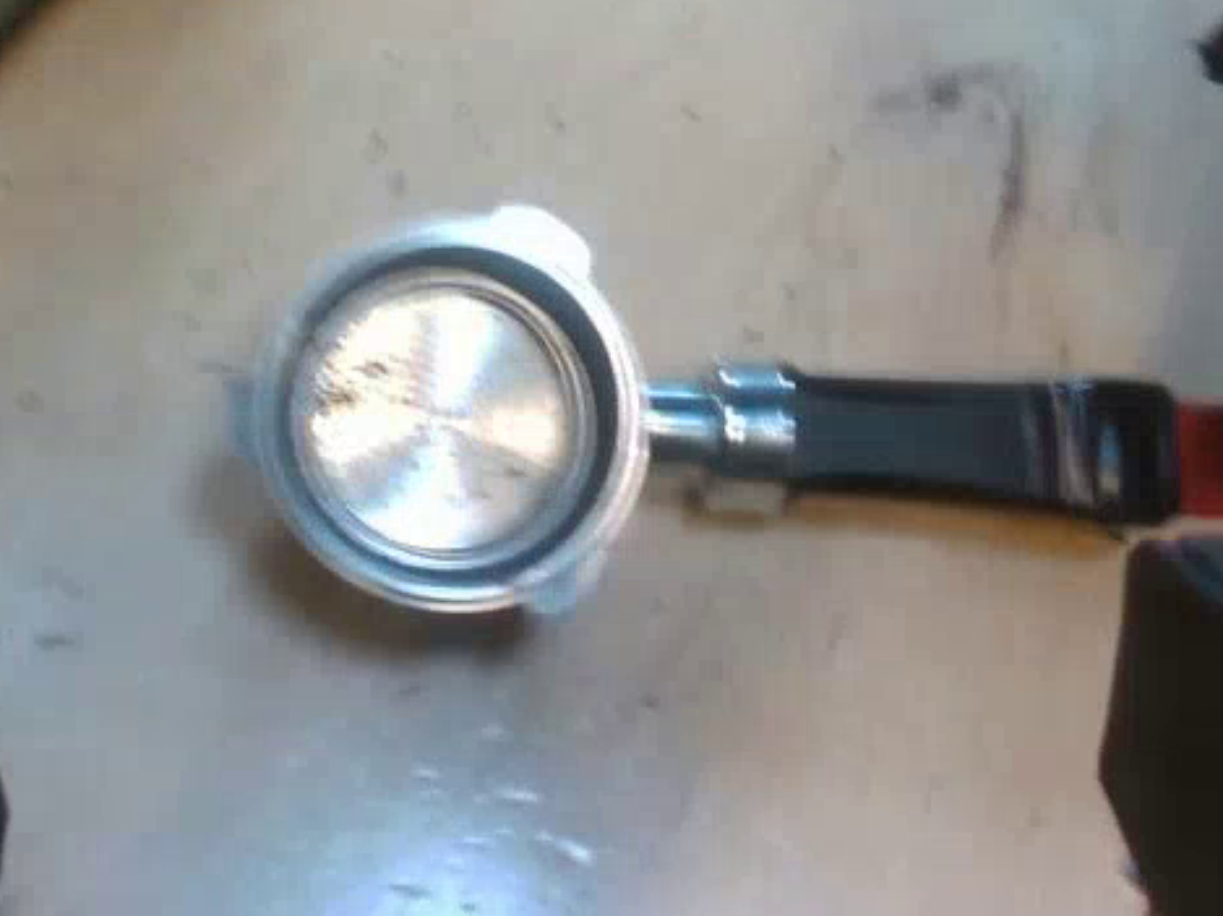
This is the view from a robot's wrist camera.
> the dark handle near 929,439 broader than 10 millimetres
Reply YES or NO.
YES.
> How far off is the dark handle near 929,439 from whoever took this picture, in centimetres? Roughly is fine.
The dark handle near 929,439 sits about 27 centimetres away.
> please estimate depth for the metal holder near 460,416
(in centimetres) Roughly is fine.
It's 27 centimetres away.
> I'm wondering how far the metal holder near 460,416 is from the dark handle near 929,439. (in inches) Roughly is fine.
It comes to 3 inches.
